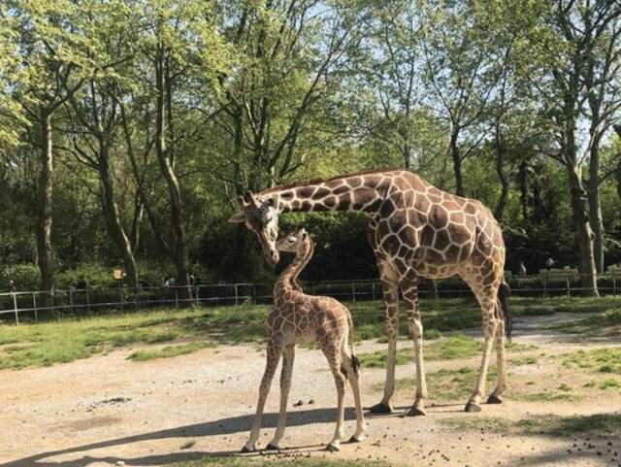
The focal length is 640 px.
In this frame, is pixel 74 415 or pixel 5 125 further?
pixel 5 125

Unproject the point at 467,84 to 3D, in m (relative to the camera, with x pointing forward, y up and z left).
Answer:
(25.06, 5.78, -6.10)

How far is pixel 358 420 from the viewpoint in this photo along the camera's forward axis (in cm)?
695

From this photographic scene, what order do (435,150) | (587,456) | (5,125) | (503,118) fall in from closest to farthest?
(587,456)
(5,125)
(503,118)
(435,150)

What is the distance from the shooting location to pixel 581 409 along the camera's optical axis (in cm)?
786

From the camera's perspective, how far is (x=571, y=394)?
8484 millimetres

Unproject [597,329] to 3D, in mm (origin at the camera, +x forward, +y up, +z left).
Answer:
(14680, -2189, -6534)

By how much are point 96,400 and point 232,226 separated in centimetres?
2368

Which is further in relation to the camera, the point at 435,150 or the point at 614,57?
the point at 435,150

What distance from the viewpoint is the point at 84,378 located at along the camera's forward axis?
11953 millimetres

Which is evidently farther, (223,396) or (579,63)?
(579,63)

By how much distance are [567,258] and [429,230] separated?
29069mm

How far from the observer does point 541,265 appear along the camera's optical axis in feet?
115

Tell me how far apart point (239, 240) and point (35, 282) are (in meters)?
10.7

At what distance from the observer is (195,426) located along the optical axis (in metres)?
8.05

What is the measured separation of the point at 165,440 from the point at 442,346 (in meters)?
6.70

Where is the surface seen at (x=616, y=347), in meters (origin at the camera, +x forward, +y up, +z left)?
(11.89, -2.10, -5.65)

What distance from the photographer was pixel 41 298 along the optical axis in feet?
82.0

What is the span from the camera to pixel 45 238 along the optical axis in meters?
25.0

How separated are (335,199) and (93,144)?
106 feet

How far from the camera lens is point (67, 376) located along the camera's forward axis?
40.2ft

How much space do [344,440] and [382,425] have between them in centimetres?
76

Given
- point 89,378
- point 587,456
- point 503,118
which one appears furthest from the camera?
point 503,118
